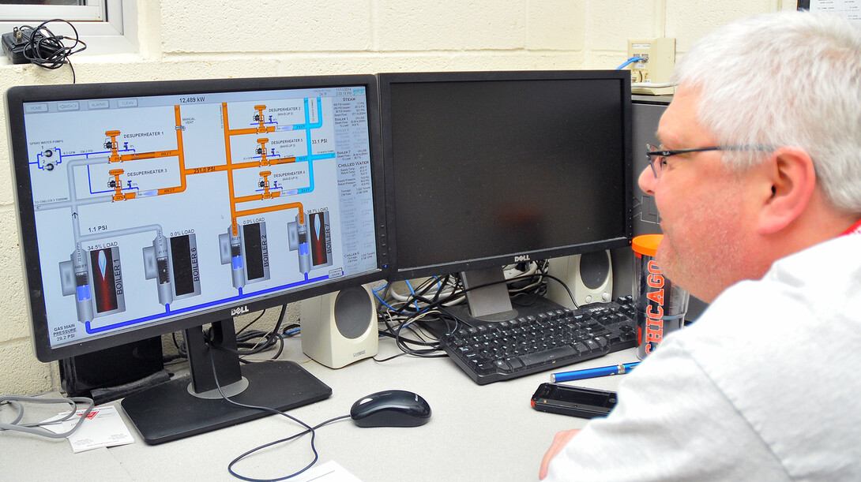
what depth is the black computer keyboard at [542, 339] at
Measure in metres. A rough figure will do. Somewhere near 1.77 metres.
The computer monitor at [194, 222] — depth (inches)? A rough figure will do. Somewhere near 61 inches.
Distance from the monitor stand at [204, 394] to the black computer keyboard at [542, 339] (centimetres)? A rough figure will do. About 52 centimetres, straight-line.
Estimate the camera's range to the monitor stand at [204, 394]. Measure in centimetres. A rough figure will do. I'd estimate 163 centimetres.
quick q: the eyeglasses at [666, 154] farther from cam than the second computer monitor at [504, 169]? No
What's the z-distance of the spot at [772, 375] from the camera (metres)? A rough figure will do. It's about 1.09 metres away.
